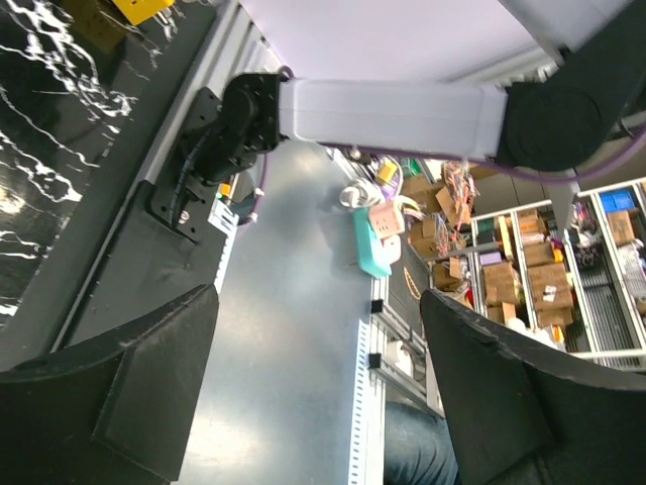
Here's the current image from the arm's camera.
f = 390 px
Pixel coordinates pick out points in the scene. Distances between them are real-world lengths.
Work out how far the point at (108, 253) is from the point at (338, 162). Tell me briefly.
Answer:
About 53.3 cm, straight-line.
At what distance from the camera does the point at (125, 159) appear? Tell me briefly.
Answer:
Its depth is about 38.9 cm.
How do the point at (338, 162) and the point at (165, 194) compare, which is closer to the camera? Tell me briefly.
Answer:
The point at (165, 194) is nearer.
The point at (108, 253) is it farther from camera than the point at (532, 88)? Reply YES or NO.
Answer:
YES
The point at (41, 208): less than 40 cm from camera? Reply YES or NO.
Answer:
YES
Depth reading at the point at (144, 214)? Tell me briefly.
Answer:
The point at (144, 214) sits about 38.6 cm away.
